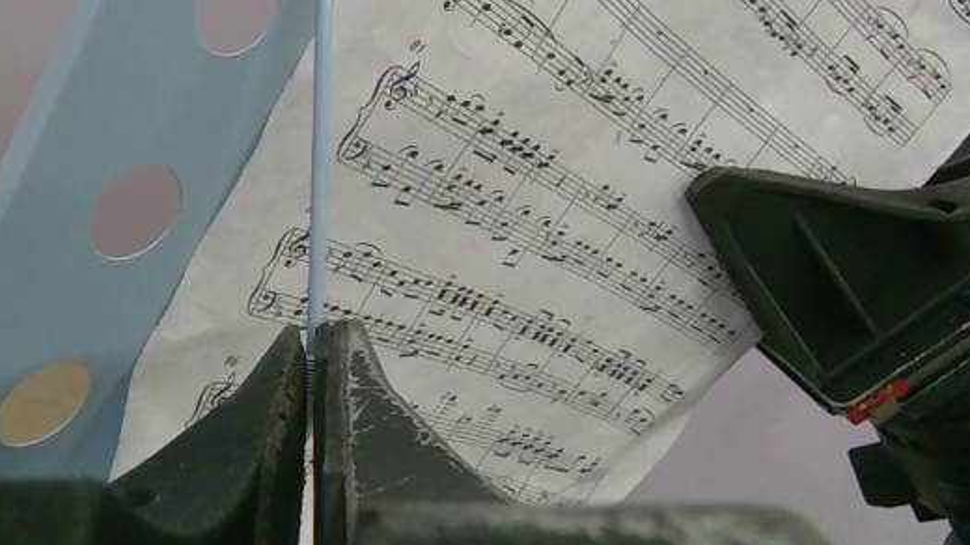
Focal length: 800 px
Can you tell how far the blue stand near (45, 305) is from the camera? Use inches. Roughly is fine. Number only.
6

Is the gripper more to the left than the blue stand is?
No.

